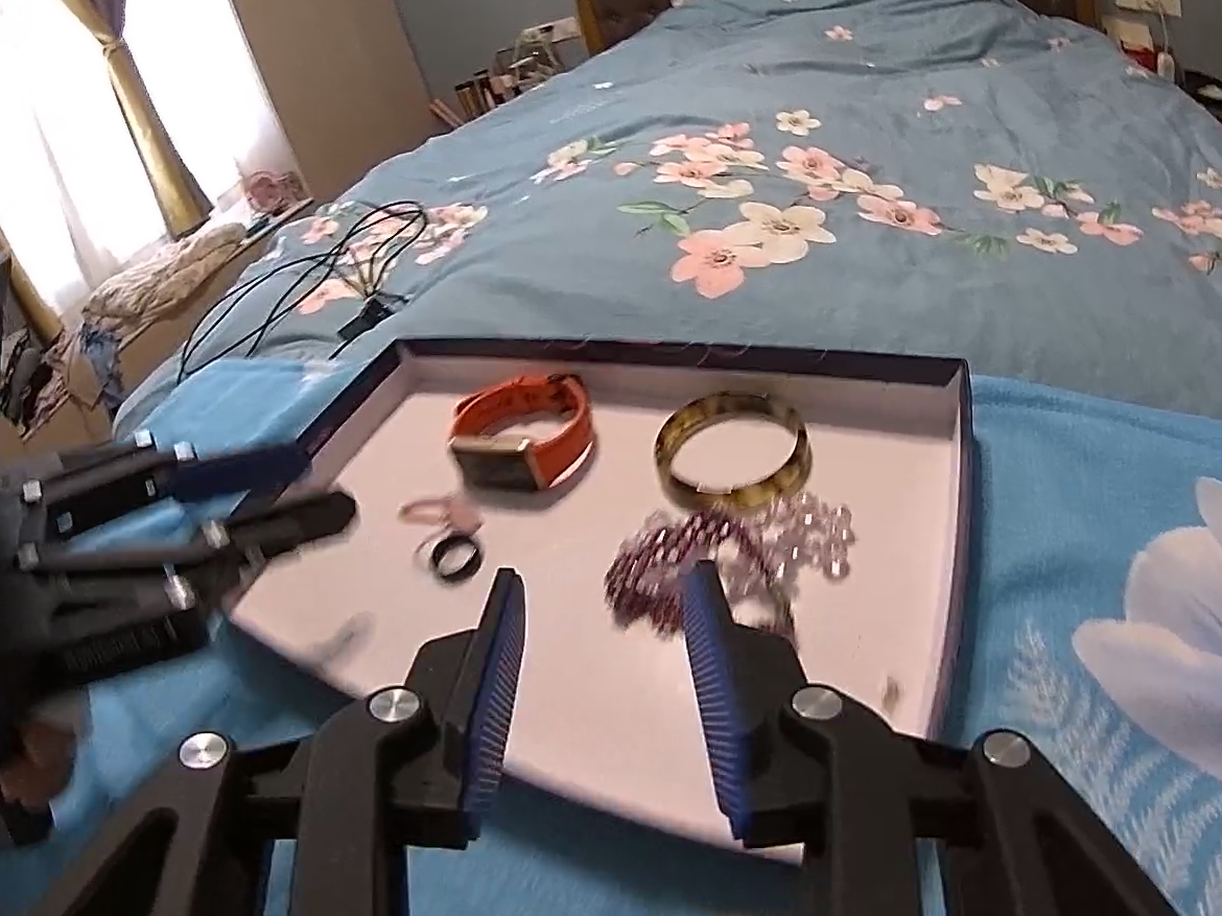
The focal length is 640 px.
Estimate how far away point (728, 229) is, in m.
0.52
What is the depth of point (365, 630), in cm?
23.8
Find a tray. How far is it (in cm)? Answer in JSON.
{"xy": [606, 730], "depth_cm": 18.3}
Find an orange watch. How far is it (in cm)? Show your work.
Location: (490, 456)
Edges: (448, 442), (592, 427)
Apparent span = √((592 - 448)² + (442 - 427)²) = 145 px
Physical span ≈ 6.3 cm
Depth = focal length · physical span / apparent span = 640 · 6.3 / 145 = 27.8 cm
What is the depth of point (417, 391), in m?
0.37
